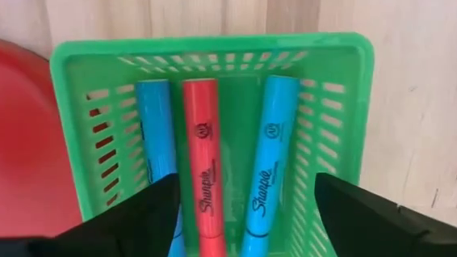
Operator: Along the image's horizontal, which way should someone push the blue marker seen at [283, 86] to move it toward the red marker seen at [200, 89], right or left?
A: right B: left
Robot: B
Operator: Which way would a fan aimed from the blue marker seen at [283, 86] at the red marker seen at [200, 89] push the air, left or right as seen by the camera?
A: right B: left
Robot: B
